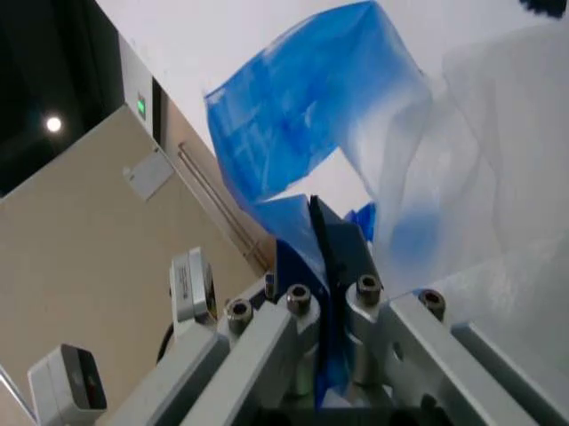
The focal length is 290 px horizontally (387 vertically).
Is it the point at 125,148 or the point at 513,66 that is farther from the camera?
the point at 125,148

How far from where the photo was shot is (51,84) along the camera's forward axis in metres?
3.27

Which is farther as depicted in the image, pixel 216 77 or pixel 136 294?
pixel 136 294

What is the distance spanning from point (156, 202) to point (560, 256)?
2036mm

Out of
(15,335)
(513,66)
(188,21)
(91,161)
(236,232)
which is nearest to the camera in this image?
(513,66)

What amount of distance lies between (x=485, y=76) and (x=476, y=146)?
0.250 ft

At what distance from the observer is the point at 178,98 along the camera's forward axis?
813mm

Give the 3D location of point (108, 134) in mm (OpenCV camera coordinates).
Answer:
(-1199, -419, 1985)

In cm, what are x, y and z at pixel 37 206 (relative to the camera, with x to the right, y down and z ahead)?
(-145.6, -3.8, 170.8)

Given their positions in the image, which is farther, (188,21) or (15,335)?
(15,335)

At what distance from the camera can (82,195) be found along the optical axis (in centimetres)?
181.6

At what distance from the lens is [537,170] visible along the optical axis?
1.228 feet

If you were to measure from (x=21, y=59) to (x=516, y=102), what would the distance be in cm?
404.1

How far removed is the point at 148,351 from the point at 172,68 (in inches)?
56.49

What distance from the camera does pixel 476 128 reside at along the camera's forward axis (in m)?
0.40

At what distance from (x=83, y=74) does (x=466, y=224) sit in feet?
13.95

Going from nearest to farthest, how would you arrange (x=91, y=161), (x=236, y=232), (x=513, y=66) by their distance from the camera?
(x=513, y=66)
(x=91, y=161)
(x=236, y=232)

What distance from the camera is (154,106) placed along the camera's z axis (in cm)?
310.1

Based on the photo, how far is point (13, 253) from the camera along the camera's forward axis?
1.60 meters

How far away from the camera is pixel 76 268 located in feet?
5.57

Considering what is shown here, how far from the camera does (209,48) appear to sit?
65.0 cm

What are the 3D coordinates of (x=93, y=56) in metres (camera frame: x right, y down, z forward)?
(-2.242, -1.427, 3.421)

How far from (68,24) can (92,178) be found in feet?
6.89
